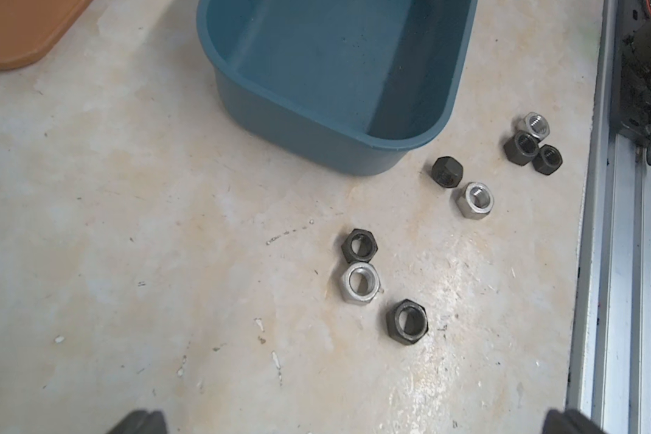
If the camera wanted to lean toward the silver nut at (476, 202), which way would it lean, right or left?
(A) left (B) right
(B) right
Would someone who claims the small black nut at (448, 169) lies left of the image centre be mistaken?
(A) no (B) yes
(B) yes
